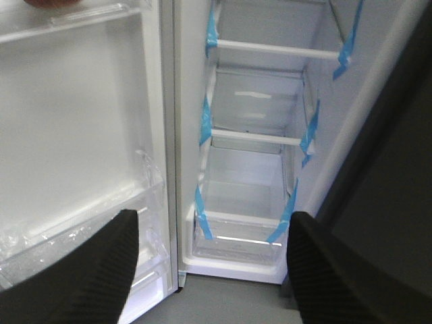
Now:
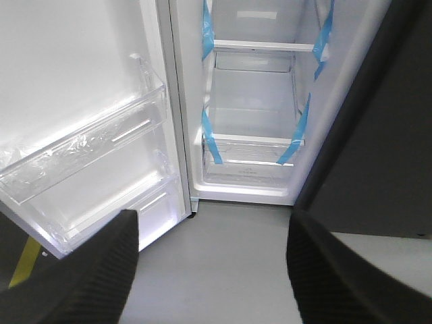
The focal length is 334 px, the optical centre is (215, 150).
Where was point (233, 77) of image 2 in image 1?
[227, 154]
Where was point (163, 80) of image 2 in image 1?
[162, 174]
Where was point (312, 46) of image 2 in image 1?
[299, 140]
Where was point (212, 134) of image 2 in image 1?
[204, 211]
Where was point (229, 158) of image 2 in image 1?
[219, 234]
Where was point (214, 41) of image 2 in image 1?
[211, 130]
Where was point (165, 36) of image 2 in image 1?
[168, 134]
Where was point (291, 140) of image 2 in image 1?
[279, 221]
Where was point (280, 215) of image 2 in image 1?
[267, 294]
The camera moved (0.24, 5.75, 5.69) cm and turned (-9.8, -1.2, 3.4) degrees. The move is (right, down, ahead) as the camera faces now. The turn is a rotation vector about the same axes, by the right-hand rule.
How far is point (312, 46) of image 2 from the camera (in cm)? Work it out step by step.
Same point in image 1: (299, 140)
Lens distortion: small
Corrected for the turn = (299, 140) rotated by (9.8, 1.2, -3.4) degrees = (306, 76)
Disparity in y = 76 − 46 = 30 px
Pixels from centre = 76 − 150 = -74 px
Depth = (focal length × move down − pixels from centre × move ahead) ÷ disparity = (334 × 5.75 − (-74) × 5.69) ÷ 30 = (1920.5 − (-421.06)) ÷ 30 = 2341.56 ÷ 30 = 78.1 cm
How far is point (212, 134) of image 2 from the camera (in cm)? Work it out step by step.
Same point in image 1: (204, 211)
Lens distortion: small
Corrected for the turn = (204, 211) rotated by (9.8, 1.2, -3.4) degrees = (213, 154)
Disparity in y = 154 − 134 = 20 px
Pixels from centre = 154 − 150 = 4 px
Depth = (focal length × move down − pixels from centre × move ahead) ÷ disparity = (334 × 5.75 − 4 × 5.69) ÷ 20 = (1920.5 − 22.76) ÷ 20 = 1897.74 ÷ 20 = 94.9 cm
